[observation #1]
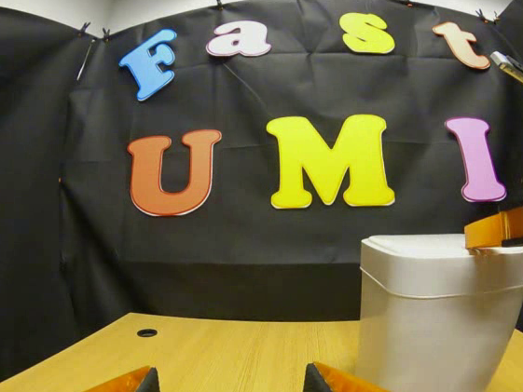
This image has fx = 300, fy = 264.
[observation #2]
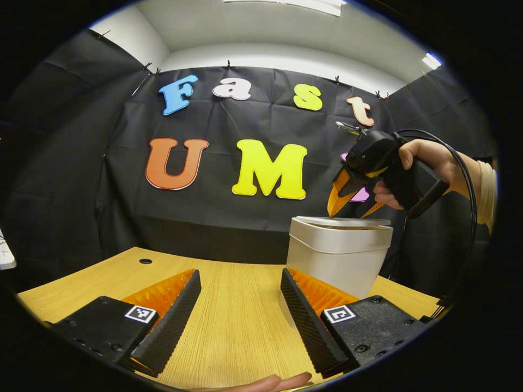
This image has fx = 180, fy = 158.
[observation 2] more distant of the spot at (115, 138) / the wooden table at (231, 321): The spot at (115, 138).
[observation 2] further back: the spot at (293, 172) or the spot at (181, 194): The spot at (293, 172).
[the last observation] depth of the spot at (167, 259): 0.593 meters.
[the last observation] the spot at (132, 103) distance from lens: 0.651 meters.
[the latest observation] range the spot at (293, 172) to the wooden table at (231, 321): 0.725 meters.
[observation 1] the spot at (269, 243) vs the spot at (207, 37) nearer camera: The spot at (269, 243).
